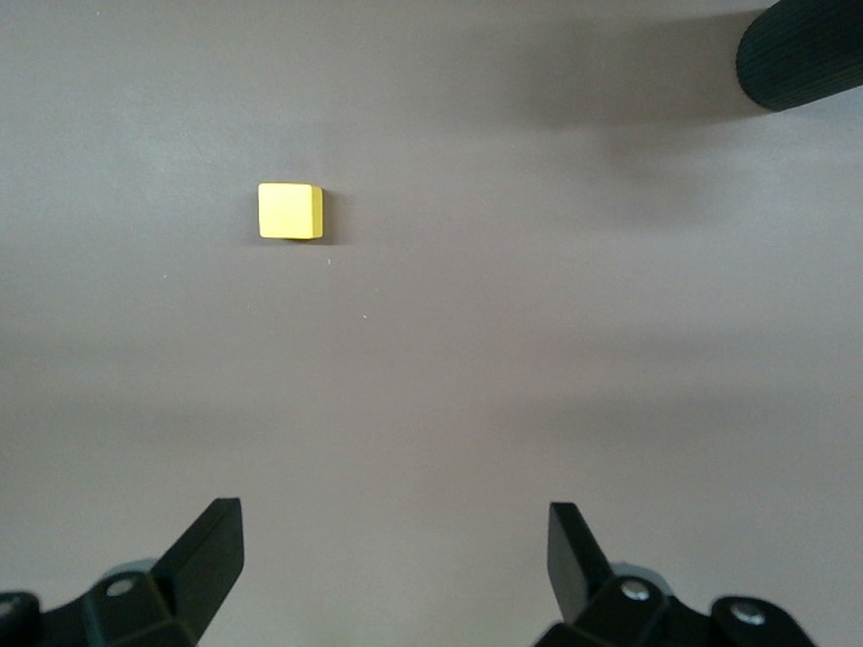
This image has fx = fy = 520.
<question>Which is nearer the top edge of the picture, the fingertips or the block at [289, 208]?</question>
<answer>The block at [289, 208].</answer>
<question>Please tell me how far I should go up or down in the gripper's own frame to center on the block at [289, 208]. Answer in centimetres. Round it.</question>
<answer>Up 13 cm.</answer>
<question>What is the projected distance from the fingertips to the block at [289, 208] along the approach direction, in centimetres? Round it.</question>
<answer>33 cm.</answer>
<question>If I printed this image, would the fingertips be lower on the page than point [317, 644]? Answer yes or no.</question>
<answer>No.</answer>
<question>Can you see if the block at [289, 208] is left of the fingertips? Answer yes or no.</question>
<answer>Yes.</answer>
